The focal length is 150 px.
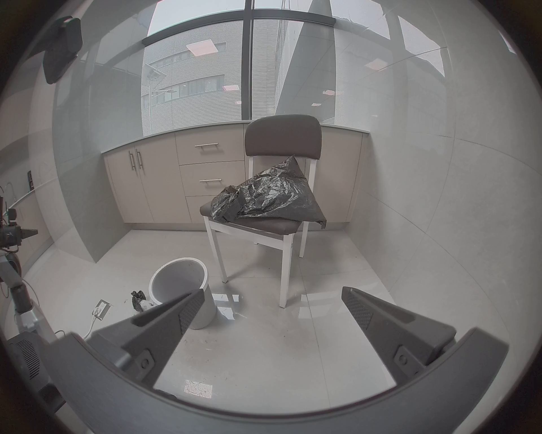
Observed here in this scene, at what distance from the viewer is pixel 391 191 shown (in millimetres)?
645

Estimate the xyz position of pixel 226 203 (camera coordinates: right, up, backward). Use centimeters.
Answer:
(-12.5, 3.8, -40.7)

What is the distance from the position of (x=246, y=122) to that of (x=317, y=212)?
0.671m

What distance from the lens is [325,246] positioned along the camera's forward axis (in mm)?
1002

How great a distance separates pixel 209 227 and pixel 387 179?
93.7cm

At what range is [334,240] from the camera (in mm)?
1063

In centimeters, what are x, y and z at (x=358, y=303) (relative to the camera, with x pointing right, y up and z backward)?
(5.2, -5.1, -7.0)

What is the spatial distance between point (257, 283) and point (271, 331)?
0.268 metres

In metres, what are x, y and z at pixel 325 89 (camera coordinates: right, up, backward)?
(0.513, 1.176, -1.031)

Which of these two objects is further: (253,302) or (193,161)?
(193,161)

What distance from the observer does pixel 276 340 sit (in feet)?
1.569

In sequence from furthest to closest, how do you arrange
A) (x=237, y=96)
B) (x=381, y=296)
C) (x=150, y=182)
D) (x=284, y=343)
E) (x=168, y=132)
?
1. (x=237, y=96)
2. (x=150, y=182)
3. (x=168, y=132)
4. (x=381, y=296)
5. (x=284, y=343)

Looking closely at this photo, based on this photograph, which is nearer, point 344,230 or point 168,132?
point 168,132

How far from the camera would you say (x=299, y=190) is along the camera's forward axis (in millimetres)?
497

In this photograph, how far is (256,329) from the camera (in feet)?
1.700

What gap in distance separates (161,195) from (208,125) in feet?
2.026

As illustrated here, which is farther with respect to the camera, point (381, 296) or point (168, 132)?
point (168, 132)

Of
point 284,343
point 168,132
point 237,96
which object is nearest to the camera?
point 284,343

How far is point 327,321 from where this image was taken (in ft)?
1.775

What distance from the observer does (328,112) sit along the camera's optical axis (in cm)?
114.4

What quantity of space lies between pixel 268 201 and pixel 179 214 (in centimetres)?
89.5

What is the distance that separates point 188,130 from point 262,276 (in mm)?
974

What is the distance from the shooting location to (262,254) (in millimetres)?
941
